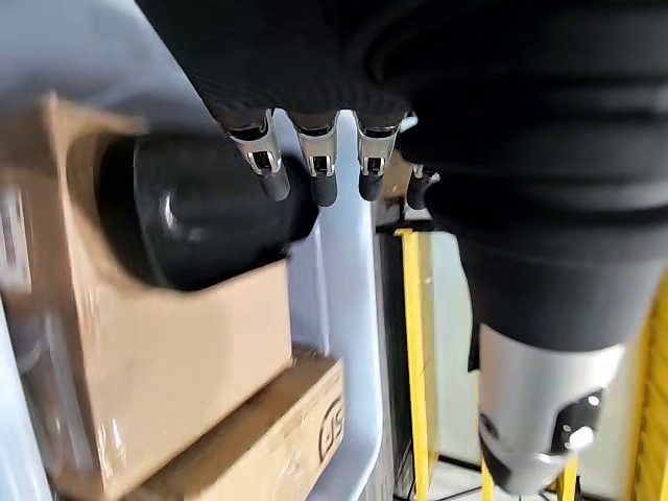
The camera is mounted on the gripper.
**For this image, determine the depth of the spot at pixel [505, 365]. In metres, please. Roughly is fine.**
0.07

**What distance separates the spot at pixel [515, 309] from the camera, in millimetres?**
62

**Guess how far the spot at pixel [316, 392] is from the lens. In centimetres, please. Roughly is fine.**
39

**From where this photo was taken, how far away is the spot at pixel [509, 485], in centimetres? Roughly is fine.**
8

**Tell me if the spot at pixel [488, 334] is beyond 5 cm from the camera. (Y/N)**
Y.

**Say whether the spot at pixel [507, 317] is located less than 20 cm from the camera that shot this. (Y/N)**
Y.

